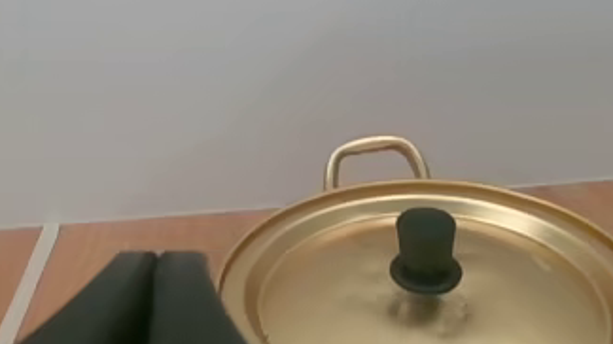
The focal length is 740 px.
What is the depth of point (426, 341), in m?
0.259
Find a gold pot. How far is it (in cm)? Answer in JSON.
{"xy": [453, 341], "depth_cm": 25.8}
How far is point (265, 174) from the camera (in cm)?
50.5
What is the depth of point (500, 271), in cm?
29.5
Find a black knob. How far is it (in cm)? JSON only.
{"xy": [426, 250], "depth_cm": 27.9}
